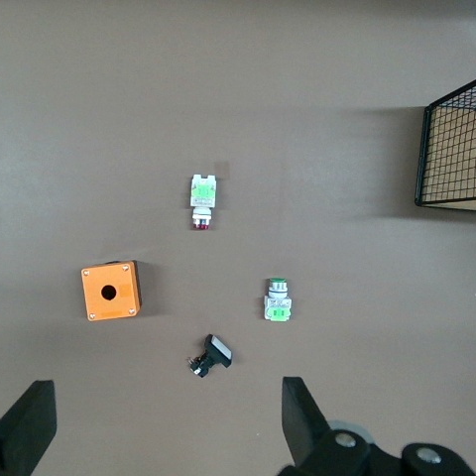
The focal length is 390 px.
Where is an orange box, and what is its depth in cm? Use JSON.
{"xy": [111, 283], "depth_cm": 55.5}
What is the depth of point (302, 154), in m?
0.604
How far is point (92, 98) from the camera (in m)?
0.601
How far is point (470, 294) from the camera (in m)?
0.613
